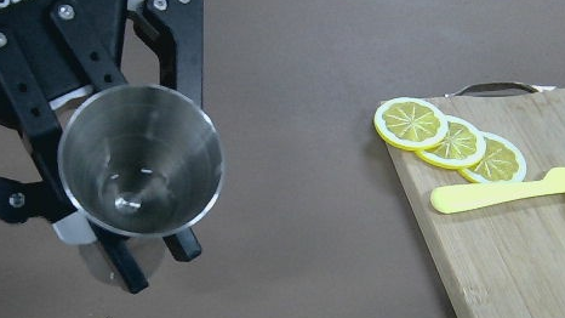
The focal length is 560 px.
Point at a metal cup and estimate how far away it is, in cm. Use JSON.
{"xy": [138, 154], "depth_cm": 20.2}
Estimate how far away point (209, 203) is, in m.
0.175
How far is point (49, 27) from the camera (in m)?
0.210
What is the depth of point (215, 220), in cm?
41.0
